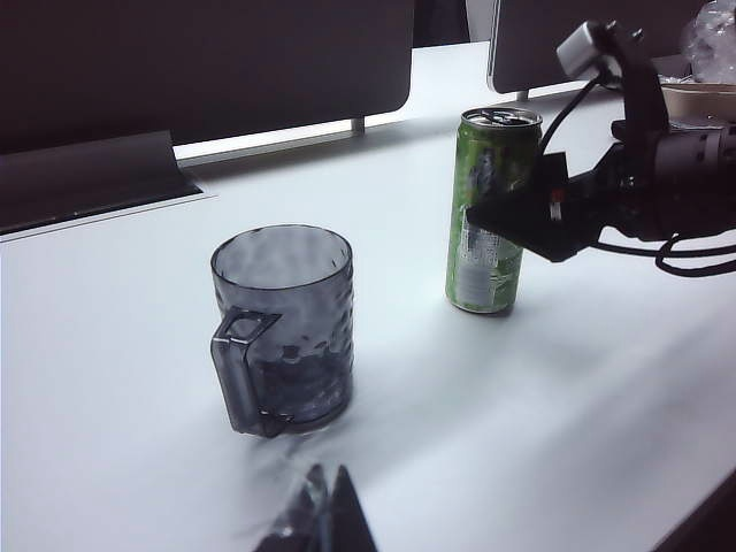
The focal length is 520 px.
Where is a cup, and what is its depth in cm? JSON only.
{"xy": [282, 329], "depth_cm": 25.6}
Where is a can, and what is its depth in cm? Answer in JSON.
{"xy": [484, 274], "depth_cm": 38.0}
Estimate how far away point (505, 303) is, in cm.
39.7
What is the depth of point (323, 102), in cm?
78.4
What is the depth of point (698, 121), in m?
0.82
